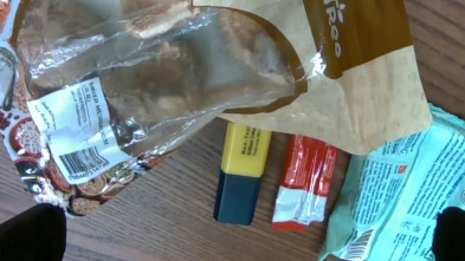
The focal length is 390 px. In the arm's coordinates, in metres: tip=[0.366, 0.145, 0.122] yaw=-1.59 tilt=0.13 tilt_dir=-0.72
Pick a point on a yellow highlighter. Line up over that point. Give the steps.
Yellow highlighter: pixel (246, 144)
Going straight down, the gripper lands at: (237, 102)
Offset right in the image ≈ 0.006 m
Offset up in the image ≈ -0.036 m
Image right, in the arm's axes = (cos(yaw), sin(yaw)) = (cos(-1.59), sin(-1.59)) = (-0.019, -1.000)
Image up, in the arm's axes = (-sin(yaw), cos(yaw)) = (1.000, -0.019)
Move = offset right × image right + offset up × image up = 0.006 × (-0.019, -1.000) + (-0.036) × (1.000, -0.019) = (-0.036, -0.005) m
New position = tip + move = (0.366, 0.145) + (-0.036, -0.005) = (0.330, 0.140) m
Length of the move = √((-0.036)² + (-0.005)²) = 0.036 m
Lined up before the move (within 0.02 m)? 0.036 ≥ 0.02, so no
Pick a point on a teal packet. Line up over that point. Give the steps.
Teal packet: pixel (417, 178)
Going straight down, the gripper lands at: (237, 102)
Offset right in the image ≈ 0.100 m
Offset up in the image ≈ -0.054 m
Image right, in the arm's axes = (cos(yaw), sin(yaw)) = (cos(-1.59), sin(-1.59)) = (-0.019, -1.000)
Image up, in the arm's axes = (-sin(yaw), cos(yaw)) = (1.000, -0.019)
Move = offset right × image right + offset up × image up = 0.100 × (-0.019, -1.000) + (-0.054) × (1.000, -0.019) = (-0.056, -0.099) m
New position = tip + move = (0.366, 0.145) + (-0.056, -0.099) = (0.310, 0.046) m
Length of the move = √((-0.056)² + (-0.099)²) = 0.114 m
Lined up before the move (within 0.02 m)? 0.114 ≥ 0.02, so no
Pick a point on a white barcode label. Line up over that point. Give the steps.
White barcode label: pixel (356, 250)
Going straight down, the gripper lands at: (237, 102)
Offset right in the image ≈ 0.073 m
Offset up in the image ≈ -0.109 m
Image right, in the arm's axes = (cos(yaw), sin(yaw)) = (cos(-1.59), sin(-1.59)) = (-0.019, -1.000)
Image up, in the arm's axes = (-sin(yaw), cos(yaw)) = (1.000, -0.019)
Move = offset right × image right + offset up × image up = 0.073 × (-0.019, -1.000) + (-0.109) × (1.000, -0.019) = (-0.110, -0.071) m
New position = tip + move = (0.366, 0.145) + (-0.110, -0.071) = (0.256, 0.074) m
Length of the move = √((-0.110)² + (-0.071)²) = 0.131 m
Lined up before the move (within 0.02 m)? 0.131 ≥ 0.02, so no
